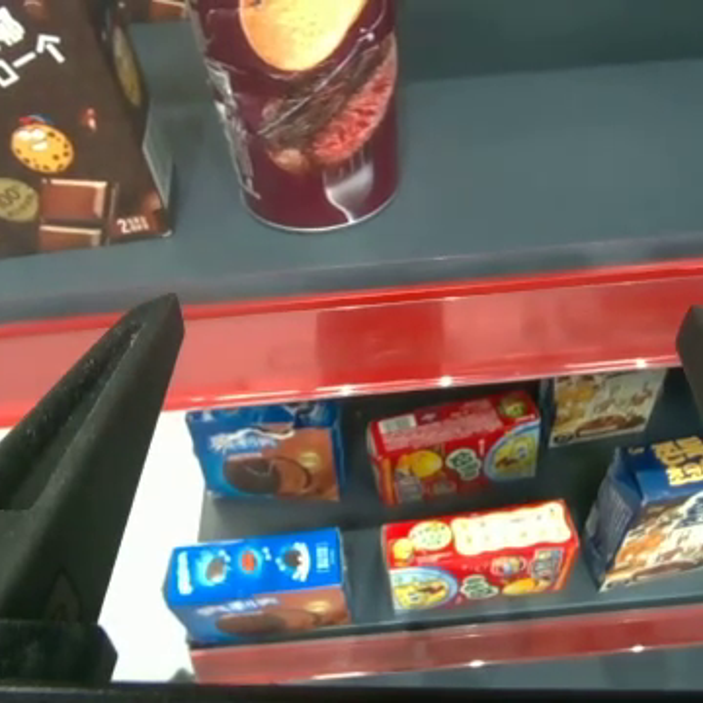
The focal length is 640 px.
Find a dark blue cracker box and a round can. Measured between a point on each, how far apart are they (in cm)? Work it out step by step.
Dark blue cracker box: pixel (254, 586), depth ≈ 49.0 cm
Round can: pixel (297, 51), depth ≈ 19.8 cm
Difference across the image ≈ 28.0 cm
Depth difference = 49.0 - 19.8 = 29.2 cm
Distance = sqrt(difference across the image^2 + depth difference^2) = sqrt(28.0^2 + 29.2^2) = 40.5 cm
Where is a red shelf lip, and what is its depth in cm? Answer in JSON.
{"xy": [354, 342], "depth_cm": 23.8}
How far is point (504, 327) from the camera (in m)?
0.239
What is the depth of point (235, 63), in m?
0.203
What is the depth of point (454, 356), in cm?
24.3
